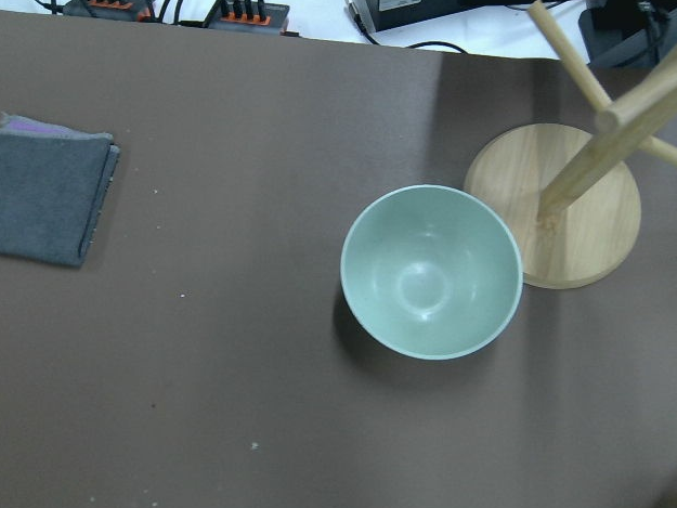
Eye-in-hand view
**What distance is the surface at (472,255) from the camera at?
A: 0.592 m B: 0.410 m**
B

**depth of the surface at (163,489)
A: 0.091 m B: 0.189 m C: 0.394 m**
C

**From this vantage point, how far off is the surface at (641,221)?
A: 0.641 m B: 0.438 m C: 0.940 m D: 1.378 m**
B

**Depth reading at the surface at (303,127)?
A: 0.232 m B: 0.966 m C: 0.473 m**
C

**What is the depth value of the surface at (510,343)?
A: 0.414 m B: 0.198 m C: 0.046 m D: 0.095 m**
A

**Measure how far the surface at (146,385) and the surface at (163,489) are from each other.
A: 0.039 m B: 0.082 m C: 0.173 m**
B

